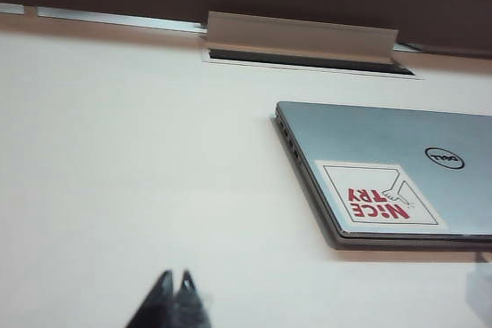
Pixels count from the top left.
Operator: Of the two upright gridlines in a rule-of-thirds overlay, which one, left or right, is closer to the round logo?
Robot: Right.
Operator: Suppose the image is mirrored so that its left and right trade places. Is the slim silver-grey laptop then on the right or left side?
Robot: Left.
